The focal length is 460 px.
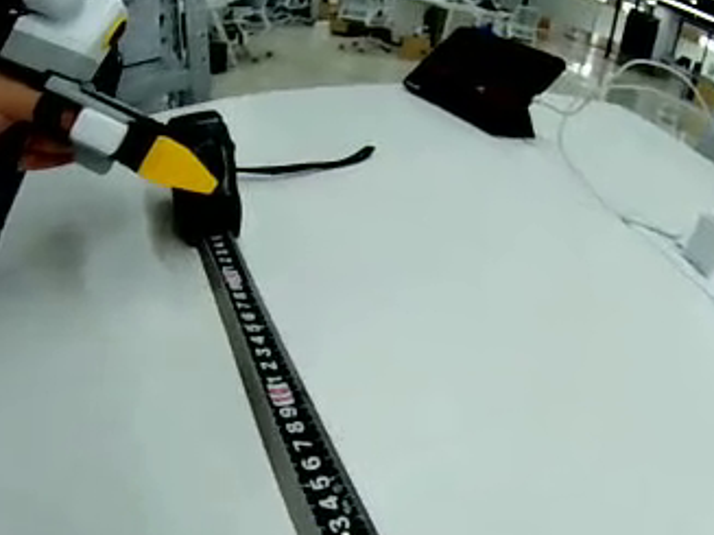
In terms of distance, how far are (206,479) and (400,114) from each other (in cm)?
51.4

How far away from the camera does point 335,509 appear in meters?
0.161

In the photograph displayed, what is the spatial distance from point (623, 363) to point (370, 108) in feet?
1.508

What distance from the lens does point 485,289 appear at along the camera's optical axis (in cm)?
29.9

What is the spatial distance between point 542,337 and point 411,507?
14.3cm

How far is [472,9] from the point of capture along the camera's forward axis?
4.208 meters

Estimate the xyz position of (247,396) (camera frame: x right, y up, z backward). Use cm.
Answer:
(-5.4, -6.2, -21.6)

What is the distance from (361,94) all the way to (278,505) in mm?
590

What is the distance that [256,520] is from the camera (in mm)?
166

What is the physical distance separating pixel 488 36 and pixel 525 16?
16.524ft

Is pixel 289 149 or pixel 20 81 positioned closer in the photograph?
pixel 20 81

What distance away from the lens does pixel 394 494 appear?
180 millimetres

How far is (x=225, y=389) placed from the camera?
0.718 ft

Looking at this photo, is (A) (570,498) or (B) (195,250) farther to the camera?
(B) (195,250)

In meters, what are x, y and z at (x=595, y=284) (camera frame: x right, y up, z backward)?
(0.180, -0.006, -0.318)

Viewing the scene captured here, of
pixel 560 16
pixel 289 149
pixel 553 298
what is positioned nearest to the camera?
pixel 553 298

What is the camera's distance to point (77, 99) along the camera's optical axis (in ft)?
0.751

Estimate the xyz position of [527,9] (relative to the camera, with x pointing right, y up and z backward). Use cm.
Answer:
(193.6, 312.0, -454.9)

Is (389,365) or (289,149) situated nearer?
(389,365)

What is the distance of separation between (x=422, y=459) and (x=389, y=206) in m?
0.228

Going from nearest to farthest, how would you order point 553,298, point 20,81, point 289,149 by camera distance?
point 20,81, point 553,298, point 289,149

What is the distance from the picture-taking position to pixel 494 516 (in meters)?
0.173

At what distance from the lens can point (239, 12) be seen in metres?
4.369
